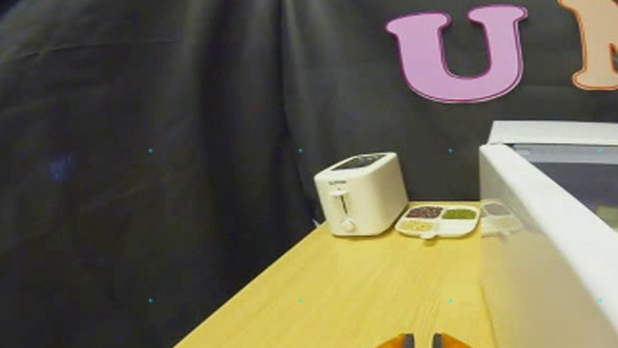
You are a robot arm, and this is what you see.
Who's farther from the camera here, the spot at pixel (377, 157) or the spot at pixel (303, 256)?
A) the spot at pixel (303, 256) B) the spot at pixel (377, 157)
B
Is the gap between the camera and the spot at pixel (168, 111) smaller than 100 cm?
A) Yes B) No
A
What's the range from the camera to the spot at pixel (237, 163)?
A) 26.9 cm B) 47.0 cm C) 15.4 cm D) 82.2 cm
D
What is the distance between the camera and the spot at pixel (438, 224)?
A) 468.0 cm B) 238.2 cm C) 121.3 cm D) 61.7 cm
D
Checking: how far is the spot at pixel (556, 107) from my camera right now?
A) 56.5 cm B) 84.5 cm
A
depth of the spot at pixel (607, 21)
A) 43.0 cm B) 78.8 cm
A
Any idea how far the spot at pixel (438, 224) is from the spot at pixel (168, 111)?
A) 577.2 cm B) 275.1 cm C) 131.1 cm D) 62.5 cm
D
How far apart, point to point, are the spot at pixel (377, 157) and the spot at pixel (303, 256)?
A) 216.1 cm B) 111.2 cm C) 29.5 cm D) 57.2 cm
C
